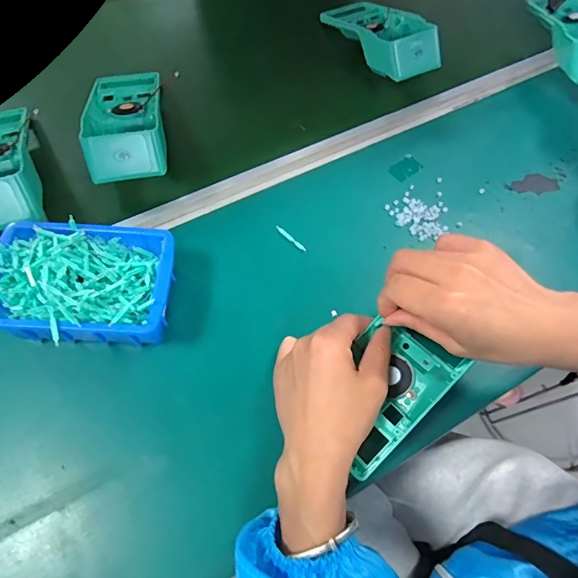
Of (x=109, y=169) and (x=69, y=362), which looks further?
(x=109, y=169)

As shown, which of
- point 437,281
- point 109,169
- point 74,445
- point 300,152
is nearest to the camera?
point 437,281

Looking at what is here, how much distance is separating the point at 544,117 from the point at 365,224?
0.980ft

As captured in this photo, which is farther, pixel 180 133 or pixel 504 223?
pixel 180 133

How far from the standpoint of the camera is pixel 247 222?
1.390 ft

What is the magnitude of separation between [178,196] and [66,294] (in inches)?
7.03

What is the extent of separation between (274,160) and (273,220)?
0.090 meters

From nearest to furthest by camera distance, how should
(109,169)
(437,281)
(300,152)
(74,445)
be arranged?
(437,281) → (74,445) → (109,169) → (300,152)

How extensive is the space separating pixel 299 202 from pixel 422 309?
207mm

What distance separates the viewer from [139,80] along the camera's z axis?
1.636ft

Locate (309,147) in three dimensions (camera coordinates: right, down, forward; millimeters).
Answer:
(24, -167, 478)

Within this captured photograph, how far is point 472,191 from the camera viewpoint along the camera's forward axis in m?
0.460

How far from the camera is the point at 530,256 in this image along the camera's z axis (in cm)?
43.9

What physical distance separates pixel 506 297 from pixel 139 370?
29.8 cm

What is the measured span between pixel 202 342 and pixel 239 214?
14.1cm

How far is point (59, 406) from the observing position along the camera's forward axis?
33.9cm

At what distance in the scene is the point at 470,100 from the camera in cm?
53.3

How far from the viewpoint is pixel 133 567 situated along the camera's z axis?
29.9 cm

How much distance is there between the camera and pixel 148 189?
447 millimetres

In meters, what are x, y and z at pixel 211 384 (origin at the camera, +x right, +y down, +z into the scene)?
(-0.068, 0.084, 0.359)

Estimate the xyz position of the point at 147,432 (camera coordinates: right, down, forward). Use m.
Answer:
(-0.119, 0.121, 0.342)

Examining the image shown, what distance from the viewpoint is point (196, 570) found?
306mm

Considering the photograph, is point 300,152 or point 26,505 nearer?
point 26,505
